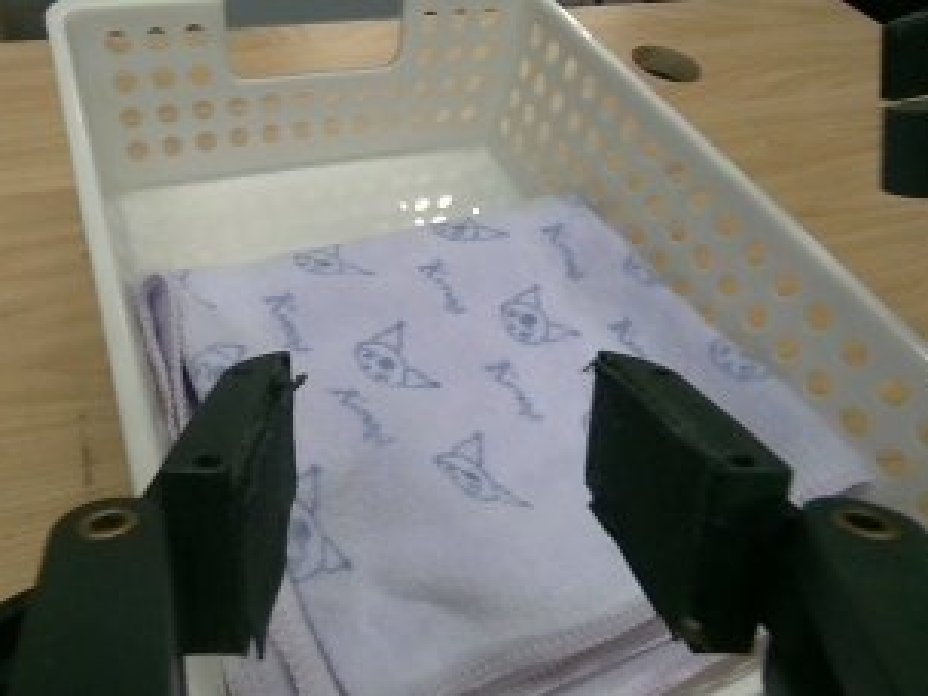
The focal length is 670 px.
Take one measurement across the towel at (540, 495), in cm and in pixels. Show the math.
True span ≈ 16.5 cm
Edges: (418, 229), (618, 665)
Span in the image = √((618 − 418)² + (665 − 229)²) = 480 px
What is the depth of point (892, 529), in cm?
6.5
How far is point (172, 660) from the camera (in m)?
0.052
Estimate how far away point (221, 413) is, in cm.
8.4
